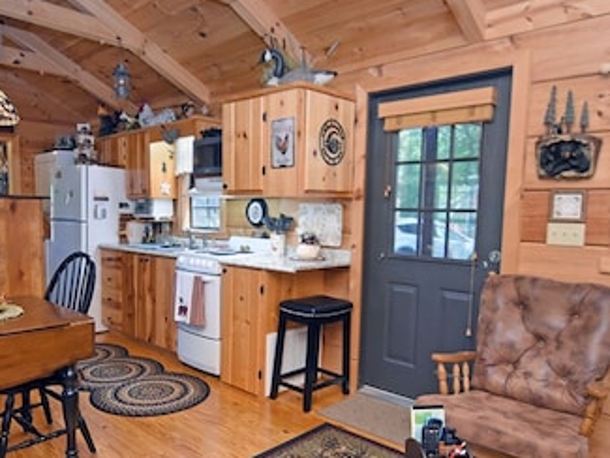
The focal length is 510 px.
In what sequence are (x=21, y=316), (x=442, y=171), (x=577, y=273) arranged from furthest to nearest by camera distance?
(x=442, y=171) → (x=577, y=273) → (x=21, y=316)

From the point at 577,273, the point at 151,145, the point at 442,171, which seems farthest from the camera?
the point at 151,145

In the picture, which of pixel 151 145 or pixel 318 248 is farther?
pixel 151 145

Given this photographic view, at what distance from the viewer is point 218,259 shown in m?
3.65

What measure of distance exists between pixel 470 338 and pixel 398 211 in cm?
95

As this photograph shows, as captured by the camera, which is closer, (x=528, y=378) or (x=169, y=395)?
(x=528, y=378)

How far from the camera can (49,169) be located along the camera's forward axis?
17.5 feet

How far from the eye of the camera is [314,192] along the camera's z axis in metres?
3.45

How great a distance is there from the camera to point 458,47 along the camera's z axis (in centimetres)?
319

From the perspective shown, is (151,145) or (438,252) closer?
(438,252)

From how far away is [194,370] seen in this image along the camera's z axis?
3.92 meters

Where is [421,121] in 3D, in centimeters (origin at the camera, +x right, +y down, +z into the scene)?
(72, -68, 335)

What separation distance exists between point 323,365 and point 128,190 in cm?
277

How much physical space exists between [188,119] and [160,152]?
0.46 meters

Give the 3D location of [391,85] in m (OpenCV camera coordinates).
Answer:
(0.55, -0.94, 3.47)

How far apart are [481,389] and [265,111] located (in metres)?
2.22

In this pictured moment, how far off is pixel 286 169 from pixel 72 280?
1609mm

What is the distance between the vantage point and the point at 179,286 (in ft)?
12.7

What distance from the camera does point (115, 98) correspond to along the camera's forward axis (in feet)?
18.5

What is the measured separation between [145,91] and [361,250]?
3234 millimetres

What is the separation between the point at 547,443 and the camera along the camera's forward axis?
2.02m

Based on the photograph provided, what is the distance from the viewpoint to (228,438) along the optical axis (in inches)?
110

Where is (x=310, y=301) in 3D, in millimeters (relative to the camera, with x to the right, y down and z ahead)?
(26, 502, 3471)
